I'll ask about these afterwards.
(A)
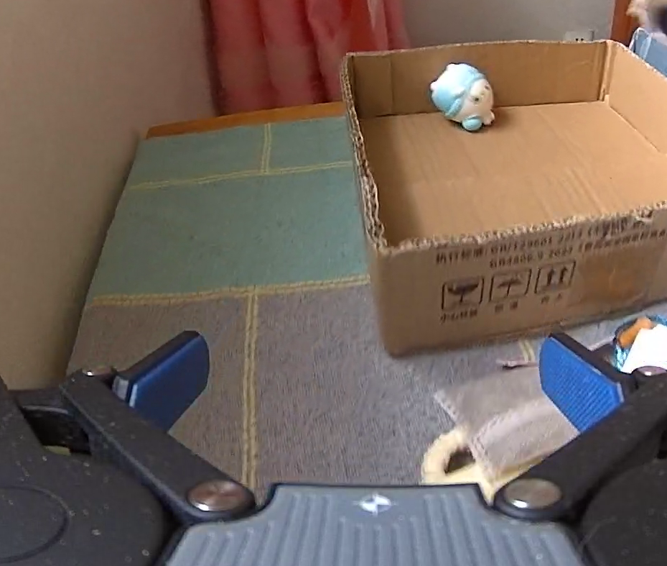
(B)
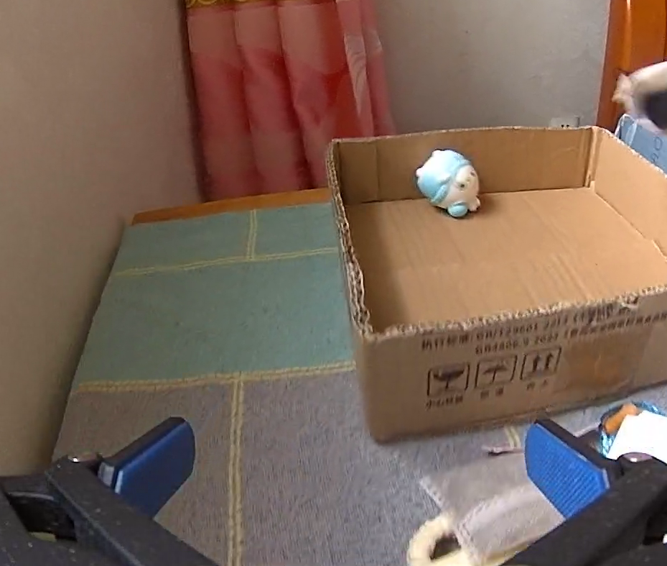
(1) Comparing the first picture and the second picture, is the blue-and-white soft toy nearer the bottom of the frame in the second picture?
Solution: yes
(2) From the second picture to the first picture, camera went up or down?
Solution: down
